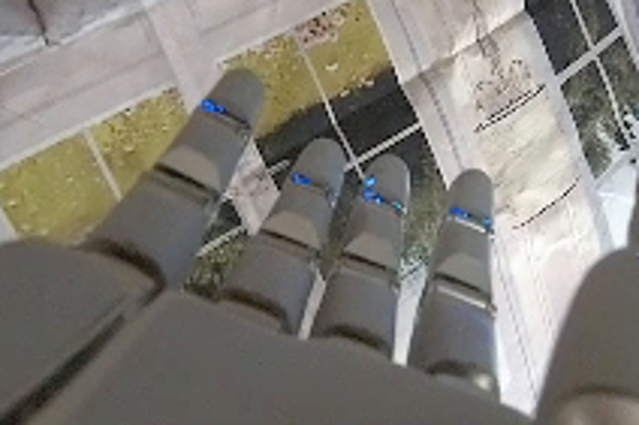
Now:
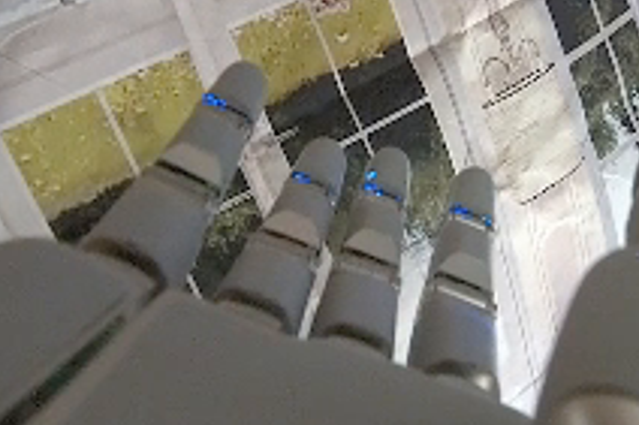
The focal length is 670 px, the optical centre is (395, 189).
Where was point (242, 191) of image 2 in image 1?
[233, 225]
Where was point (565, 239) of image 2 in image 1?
[562, 261]
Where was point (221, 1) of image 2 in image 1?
[208, 36]
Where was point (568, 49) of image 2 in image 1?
[558, 69]
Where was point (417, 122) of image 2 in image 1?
[409, 149]
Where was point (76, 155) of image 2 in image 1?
[64, 197]
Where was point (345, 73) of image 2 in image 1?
[335, 103]
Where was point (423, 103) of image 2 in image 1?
[414, 130]
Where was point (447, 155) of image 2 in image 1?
[441, 180]
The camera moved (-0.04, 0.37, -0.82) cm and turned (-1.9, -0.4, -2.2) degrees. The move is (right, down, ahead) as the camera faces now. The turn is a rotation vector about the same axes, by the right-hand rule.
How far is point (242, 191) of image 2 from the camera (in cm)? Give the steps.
In image 1: (233, 225)
Lens distortion: small
With the camera's turn undone = (233, 225) rotated by (1.9, 0.4, 2.2) degrees = (237, 197)
Parallax in y = 197 − 191 = 6 px, too small to triangulate
Depth ≈ 58.9 cm
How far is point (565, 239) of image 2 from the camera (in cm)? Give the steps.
In image 1: (562, 261)
Lens distortion: small
With the camera's turn undone = (562, 261) rotated by (1.9, 0.4, 2.2) degrees = (564, 245)
Parallax in y = 245 − 239 = 6 px, too small to triangulate
Depth ≈ 76.0 cm
